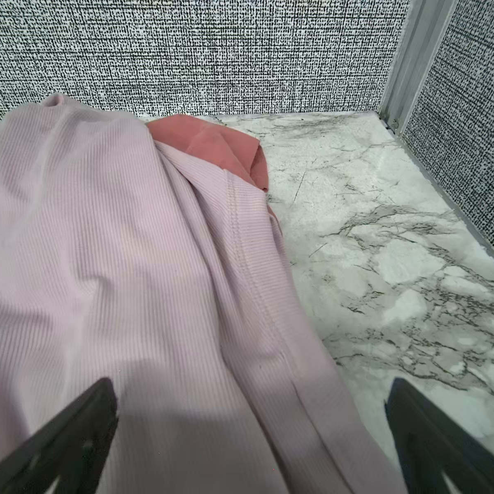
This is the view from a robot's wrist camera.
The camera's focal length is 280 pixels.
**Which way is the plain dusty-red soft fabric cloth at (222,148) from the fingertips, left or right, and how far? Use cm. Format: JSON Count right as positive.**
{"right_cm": -2.4}

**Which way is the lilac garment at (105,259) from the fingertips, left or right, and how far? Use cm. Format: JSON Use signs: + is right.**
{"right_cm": -7.5}

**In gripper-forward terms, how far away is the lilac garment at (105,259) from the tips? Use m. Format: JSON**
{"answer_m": 0.061}

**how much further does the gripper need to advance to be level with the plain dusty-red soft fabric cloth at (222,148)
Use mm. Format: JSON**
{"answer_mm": 183}

